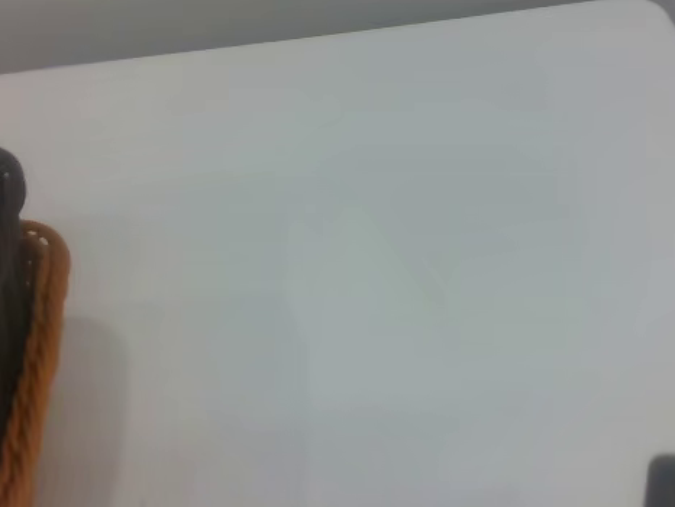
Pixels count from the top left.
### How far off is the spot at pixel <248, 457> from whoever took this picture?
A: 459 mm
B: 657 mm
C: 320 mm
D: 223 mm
A

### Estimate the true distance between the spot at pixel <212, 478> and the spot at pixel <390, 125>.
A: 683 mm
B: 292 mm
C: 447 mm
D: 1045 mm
B

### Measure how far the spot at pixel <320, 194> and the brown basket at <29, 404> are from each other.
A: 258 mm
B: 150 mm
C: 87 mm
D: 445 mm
A

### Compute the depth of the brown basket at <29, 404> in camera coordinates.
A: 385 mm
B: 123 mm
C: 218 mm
A

